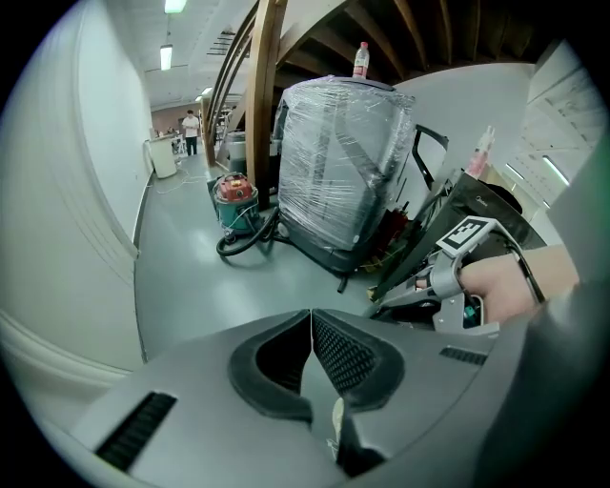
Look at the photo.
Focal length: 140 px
Which is further off, the floor at x=191, y=287 or pixel x=370, y=168? Answer: the floor at x=191, y=287
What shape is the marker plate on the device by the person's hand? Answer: It is a flat square.
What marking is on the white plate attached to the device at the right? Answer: A black-and-white square code pattern
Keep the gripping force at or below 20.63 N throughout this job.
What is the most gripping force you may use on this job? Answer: I may use up to 20.63 N of gripping force.
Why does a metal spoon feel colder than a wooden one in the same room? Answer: Metal conducts heat away from your skin faster than wood does.
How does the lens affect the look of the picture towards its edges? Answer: It's a wide fisheye view, so straight lines bend and the corners go black.
